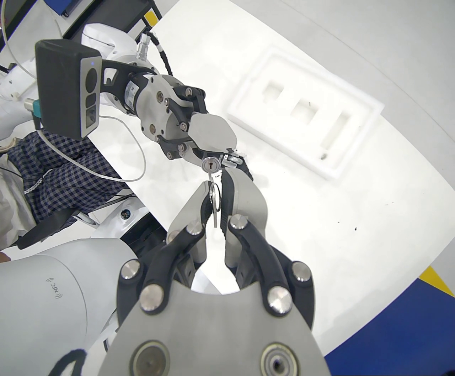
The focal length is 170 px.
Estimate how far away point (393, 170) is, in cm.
38.6
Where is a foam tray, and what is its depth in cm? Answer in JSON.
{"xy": [355, 107], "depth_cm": 38.3}
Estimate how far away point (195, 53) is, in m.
0.481
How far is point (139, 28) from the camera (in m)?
1.212
